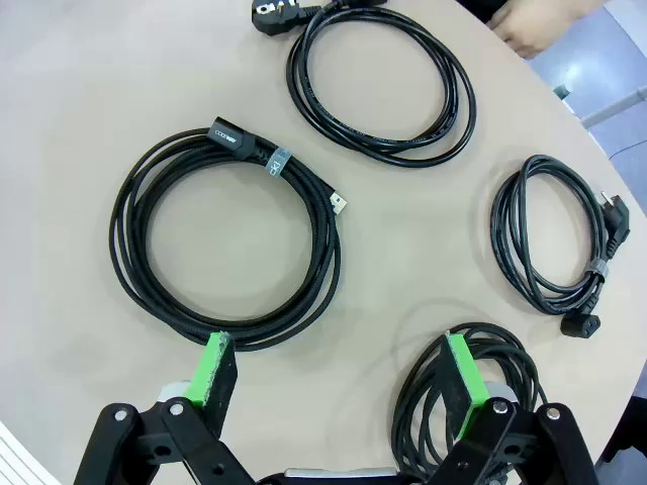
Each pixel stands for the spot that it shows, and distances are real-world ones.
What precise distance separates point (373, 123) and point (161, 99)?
0.17m

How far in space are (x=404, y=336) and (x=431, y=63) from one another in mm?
240

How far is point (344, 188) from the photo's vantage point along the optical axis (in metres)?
0.27

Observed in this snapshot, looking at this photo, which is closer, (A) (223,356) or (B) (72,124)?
(A) (223,356)

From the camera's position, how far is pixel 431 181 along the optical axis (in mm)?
279

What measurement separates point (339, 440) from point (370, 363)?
6.3 cm

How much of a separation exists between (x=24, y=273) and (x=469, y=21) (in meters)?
0.47

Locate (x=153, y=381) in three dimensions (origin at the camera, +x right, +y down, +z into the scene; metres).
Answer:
(-0.120, 0.093, 0.225)

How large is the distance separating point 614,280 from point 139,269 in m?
0.45

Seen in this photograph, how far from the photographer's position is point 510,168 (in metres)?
0.30

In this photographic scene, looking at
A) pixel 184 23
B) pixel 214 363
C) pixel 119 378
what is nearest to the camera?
pixel 214 363

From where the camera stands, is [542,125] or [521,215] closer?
[521,215]

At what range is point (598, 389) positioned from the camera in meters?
0.29

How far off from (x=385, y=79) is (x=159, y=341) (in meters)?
0.27

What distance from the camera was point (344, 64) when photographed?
280 millimetres

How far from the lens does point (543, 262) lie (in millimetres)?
292

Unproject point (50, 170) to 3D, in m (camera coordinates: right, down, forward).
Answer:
(-0.217, -0.062, 0.227)

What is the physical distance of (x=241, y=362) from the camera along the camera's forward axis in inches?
9.38

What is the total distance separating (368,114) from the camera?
27.7cm

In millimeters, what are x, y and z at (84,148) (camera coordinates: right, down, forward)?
(-187, -78, 234)

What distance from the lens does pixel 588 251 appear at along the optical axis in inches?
12.05

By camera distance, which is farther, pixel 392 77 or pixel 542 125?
pixel 542 125

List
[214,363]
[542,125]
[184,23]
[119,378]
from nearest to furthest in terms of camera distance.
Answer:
1. [214,363]
2. [119,378]
3. [184,23]
4. [542,125]
